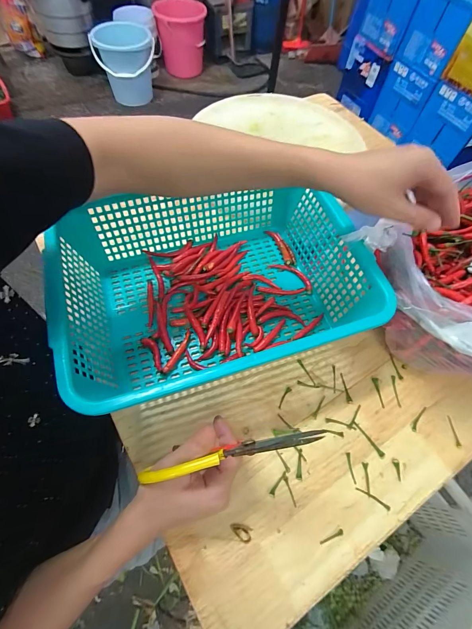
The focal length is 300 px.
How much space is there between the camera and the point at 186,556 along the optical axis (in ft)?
1.076

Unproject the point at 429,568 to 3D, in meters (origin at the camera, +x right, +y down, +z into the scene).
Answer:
(0.555, 0.729, 0.870)

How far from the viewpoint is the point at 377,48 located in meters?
1.243

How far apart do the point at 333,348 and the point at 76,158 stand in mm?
388

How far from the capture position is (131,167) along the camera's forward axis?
1.010 feet

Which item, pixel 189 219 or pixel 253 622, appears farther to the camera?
pixel 189 219

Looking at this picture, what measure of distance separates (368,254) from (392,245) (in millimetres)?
38

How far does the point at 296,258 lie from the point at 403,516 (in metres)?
0.383

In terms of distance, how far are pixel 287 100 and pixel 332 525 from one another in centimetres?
82.1

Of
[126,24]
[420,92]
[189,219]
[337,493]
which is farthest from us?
[126,24]

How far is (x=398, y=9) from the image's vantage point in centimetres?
113.6

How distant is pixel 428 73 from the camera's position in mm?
1117

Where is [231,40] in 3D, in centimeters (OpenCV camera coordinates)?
(-3.2, -190.4, 210.6)

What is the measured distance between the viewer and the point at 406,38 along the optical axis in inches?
45.27

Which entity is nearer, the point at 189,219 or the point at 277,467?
the point at 277,467

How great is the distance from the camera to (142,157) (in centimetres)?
30.5

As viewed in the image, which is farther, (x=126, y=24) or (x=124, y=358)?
(x=126, y=24)

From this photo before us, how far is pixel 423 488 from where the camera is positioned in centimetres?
37.0

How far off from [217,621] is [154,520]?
4.96 inches

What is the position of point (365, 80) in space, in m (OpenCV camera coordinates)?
(0.570, -1.032, 1.333)

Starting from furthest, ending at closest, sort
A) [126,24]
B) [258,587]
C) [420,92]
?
[126,24] > [420,92] > [258,587]

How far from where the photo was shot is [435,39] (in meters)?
1.065

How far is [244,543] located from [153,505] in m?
0.121
